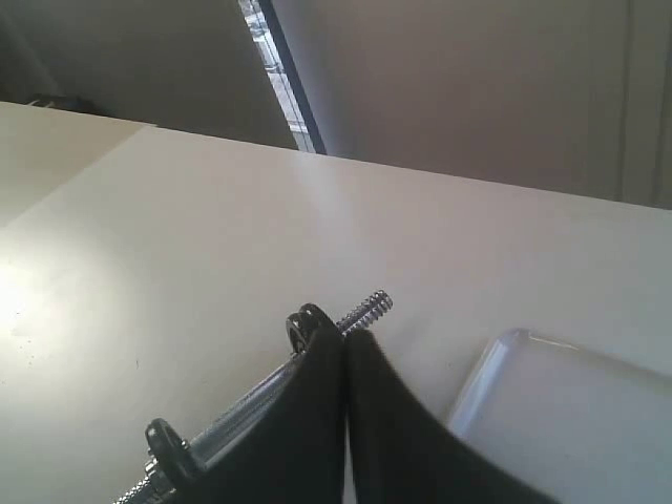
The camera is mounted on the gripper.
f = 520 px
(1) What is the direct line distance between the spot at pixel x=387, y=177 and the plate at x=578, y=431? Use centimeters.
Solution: 47.4
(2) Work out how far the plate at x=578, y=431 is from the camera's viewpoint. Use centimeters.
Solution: 44.1
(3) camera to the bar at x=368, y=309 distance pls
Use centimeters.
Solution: 55.1
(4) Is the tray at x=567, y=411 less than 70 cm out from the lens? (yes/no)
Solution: yes
